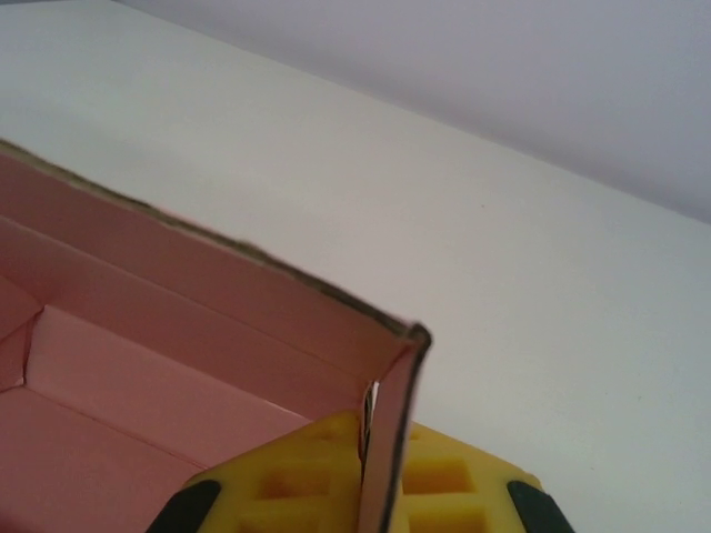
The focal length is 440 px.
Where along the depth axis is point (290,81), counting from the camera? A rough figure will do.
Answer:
Maybe 52 cm.
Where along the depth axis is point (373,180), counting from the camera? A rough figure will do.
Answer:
Maybe 38 cm.
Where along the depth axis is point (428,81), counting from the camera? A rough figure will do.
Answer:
Maybe 57 cm.
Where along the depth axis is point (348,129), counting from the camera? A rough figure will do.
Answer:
Maybe 45 cm.
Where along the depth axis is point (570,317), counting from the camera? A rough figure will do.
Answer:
Maybe 30 cm.
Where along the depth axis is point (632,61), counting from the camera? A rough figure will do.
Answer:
Maybe 47 cm.
